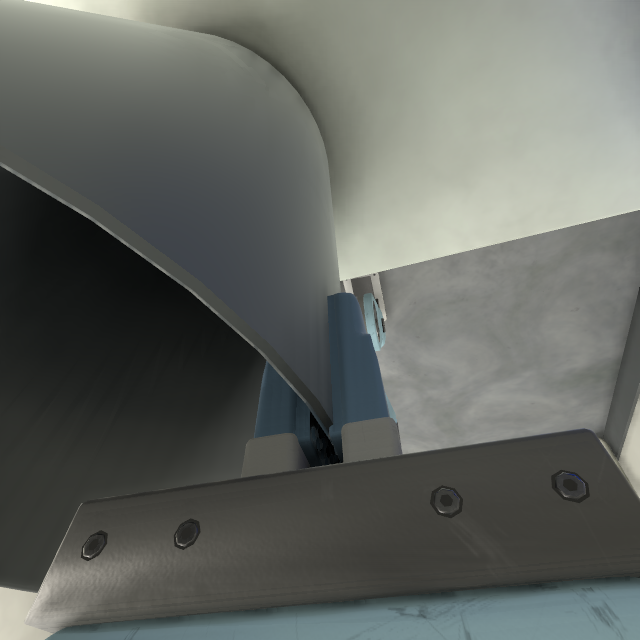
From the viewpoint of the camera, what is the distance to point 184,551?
2.38 inches

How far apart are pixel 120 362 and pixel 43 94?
273 mm

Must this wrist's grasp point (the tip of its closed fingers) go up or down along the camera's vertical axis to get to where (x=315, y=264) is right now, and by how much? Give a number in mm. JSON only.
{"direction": "up", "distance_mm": 24}

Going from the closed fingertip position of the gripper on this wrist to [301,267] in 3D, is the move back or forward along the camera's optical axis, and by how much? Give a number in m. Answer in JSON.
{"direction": "back", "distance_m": 0.029}

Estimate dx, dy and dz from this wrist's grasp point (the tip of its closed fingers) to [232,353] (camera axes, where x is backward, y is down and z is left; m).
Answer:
(-0.185, 0.022, 0.079)

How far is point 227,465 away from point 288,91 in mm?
253

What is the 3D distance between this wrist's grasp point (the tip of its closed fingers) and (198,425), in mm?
182

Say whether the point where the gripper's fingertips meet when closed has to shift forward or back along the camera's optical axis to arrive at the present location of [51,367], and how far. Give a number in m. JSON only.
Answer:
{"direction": "forward", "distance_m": 0.134}

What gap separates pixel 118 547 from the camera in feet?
0.21

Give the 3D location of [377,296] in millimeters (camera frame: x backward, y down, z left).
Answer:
(-1311, -84, -205)

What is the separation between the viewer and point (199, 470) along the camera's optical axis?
9.64 inches

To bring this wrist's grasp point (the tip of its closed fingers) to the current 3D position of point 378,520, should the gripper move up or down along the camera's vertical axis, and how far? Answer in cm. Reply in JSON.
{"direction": "down", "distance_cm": 2.4}

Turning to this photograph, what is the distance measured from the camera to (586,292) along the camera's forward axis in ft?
4.16

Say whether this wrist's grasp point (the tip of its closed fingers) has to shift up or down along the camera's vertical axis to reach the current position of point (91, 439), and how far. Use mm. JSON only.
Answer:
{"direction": "down", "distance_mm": 76}

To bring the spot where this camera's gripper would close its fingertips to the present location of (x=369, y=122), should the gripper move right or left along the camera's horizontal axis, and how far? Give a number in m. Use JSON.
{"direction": "right", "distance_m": 0.037}

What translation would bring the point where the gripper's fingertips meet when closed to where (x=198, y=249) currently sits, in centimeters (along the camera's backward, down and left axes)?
(6.8, -1.9, 2.4)

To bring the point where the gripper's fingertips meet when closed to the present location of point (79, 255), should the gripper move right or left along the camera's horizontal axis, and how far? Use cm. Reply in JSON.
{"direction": "left", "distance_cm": 20.6}

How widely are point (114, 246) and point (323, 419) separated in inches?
13.37

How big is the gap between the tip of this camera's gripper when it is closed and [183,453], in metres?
0.18

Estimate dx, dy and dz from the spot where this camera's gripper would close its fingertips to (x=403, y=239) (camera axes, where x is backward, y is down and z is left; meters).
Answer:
(-0.236, -0.087, -0.079)
